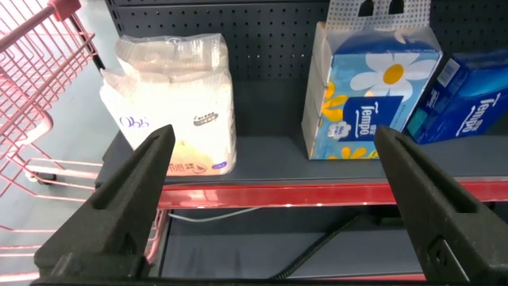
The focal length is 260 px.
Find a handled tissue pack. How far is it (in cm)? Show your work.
Location: (170, 88)
Endpoints: (106, 106), (233, 104)
Size in the image = sqrt((233 - 106)**2 + (106 - 104)**2) = 127 px
True size ~ 15.9 cm
Distance = focal length * true size / size in the image = 260 * 15.9 / 127 = 32.6 cm
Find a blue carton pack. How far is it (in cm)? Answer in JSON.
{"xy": [464, 104], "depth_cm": 40.9}
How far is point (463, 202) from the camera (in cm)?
8.1
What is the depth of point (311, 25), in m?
0.523
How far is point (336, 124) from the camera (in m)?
0.382
